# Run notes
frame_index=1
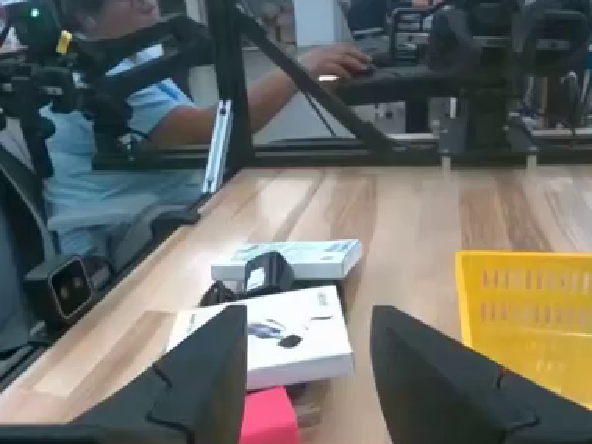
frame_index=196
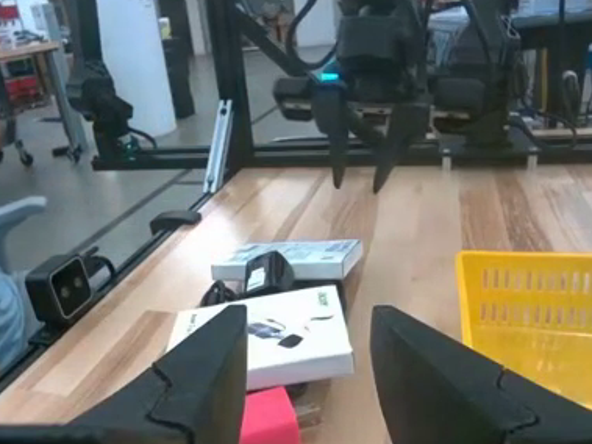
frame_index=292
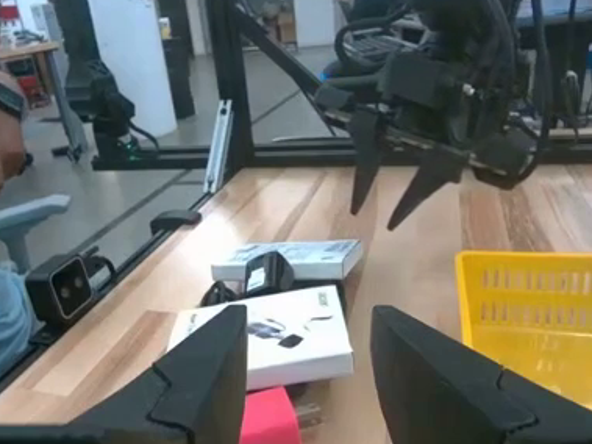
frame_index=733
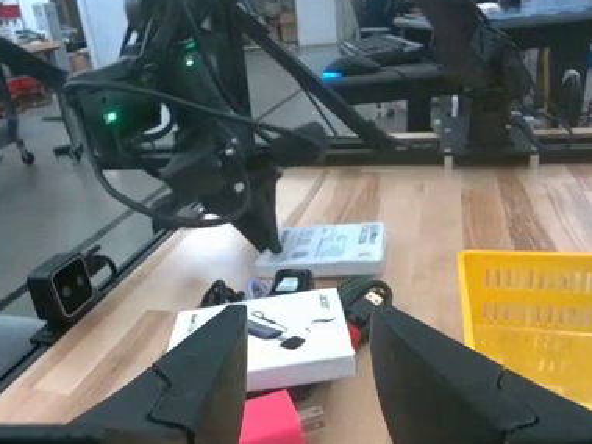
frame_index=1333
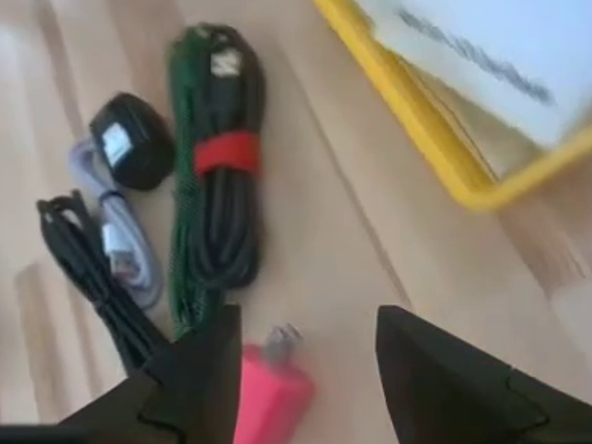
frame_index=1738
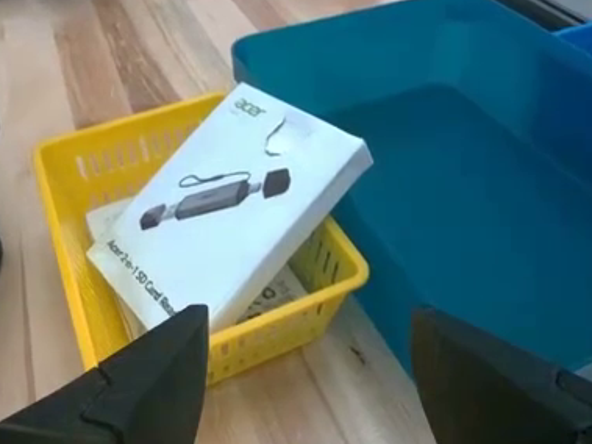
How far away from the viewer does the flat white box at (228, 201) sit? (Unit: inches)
8.9
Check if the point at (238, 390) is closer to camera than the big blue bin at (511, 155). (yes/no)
Yes.
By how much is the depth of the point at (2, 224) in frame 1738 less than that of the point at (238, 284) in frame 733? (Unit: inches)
6.9
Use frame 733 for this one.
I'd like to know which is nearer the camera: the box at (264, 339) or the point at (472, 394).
point at (472, 394)
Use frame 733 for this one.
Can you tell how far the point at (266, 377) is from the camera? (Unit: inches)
11.4
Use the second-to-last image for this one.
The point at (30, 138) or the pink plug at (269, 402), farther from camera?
point at (30, 138)
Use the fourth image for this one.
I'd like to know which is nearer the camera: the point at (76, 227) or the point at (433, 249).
point at (433, 249)
